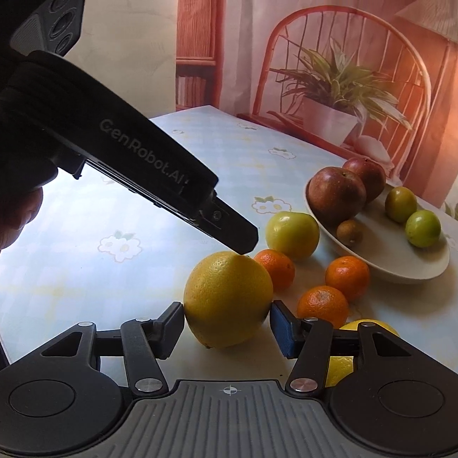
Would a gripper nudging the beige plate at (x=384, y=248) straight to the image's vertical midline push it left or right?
left
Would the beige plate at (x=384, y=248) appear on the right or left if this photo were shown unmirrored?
right
